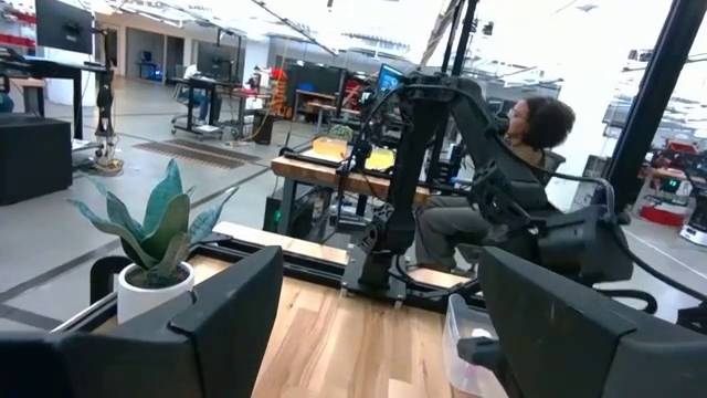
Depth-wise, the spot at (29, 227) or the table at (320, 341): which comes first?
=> the table at (320, 341)
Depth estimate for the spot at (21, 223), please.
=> about 2.38 meters
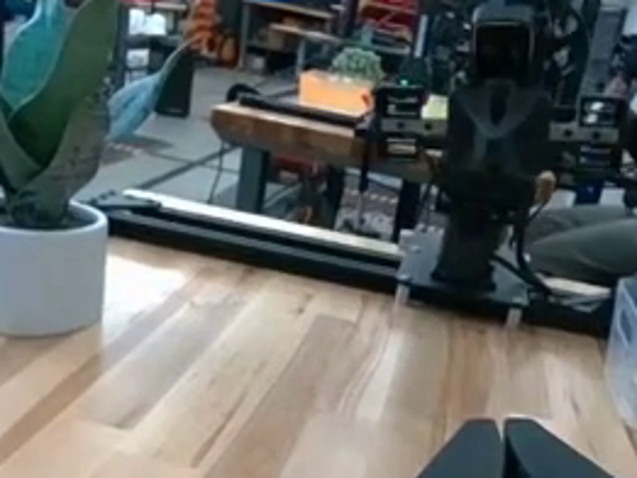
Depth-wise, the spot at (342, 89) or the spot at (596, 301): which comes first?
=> the spot at (596, 301)
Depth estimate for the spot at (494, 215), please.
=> about 0.75 meters
